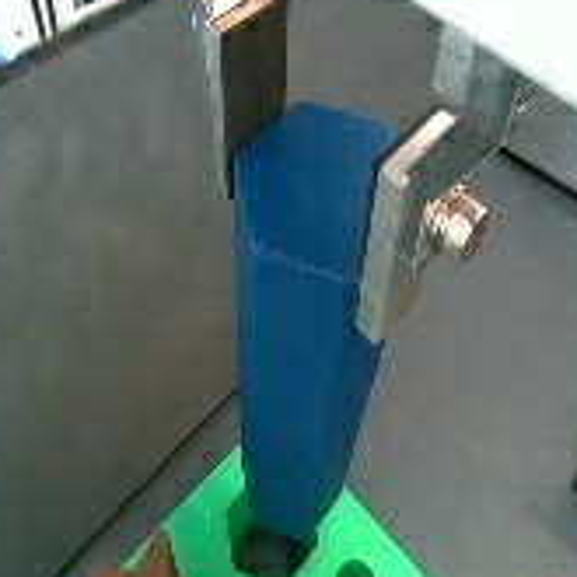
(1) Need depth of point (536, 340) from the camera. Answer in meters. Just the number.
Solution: 0.442
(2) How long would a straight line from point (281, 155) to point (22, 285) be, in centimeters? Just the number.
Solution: 23.2
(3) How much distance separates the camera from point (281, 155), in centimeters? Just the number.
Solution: 16.1
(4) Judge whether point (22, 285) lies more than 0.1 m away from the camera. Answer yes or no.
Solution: Yes
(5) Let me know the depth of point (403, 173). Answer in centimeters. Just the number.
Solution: 11.0
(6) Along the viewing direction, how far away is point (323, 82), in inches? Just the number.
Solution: 18.3
